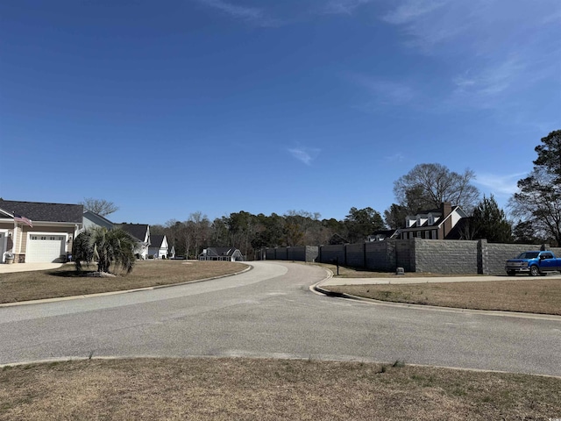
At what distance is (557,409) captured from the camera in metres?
4.12

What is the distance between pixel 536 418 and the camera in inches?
153

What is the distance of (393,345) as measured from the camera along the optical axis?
732 cm

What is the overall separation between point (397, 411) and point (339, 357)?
7.92 feet

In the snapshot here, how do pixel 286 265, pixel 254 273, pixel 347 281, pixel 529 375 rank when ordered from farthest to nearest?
pixel 286 265
pixel 254 273
pixel 347 281
pixel 529 375

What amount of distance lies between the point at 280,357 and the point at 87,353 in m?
3.36

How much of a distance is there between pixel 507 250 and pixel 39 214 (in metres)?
37.7

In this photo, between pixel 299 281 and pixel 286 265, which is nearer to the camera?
pixel 299 281

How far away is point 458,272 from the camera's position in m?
29.0

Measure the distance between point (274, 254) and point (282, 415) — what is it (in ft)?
188

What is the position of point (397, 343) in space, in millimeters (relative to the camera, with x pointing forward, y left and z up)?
(7465, -2242, -2544)

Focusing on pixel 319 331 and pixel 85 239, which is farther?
pixel 85 239

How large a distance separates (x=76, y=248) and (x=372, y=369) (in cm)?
1783

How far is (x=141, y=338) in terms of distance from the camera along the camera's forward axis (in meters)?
7.76

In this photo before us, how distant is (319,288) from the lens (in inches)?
678

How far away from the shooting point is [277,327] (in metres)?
8.89

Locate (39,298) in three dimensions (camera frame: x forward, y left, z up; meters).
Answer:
(13.36, 8.25, -3.02)

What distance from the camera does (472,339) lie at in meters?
7.82

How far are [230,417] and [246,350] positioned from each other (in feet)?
10.0

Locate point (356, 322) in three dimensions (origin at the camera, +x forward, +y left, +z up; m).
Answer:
(9.55, -1.86, -2.74)

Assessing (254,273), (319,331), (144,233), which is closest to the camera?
(319,331)

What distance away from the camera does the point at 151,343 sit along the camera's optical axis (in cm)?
740

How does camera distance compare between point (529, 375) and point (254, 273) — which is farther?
point (254, 273)
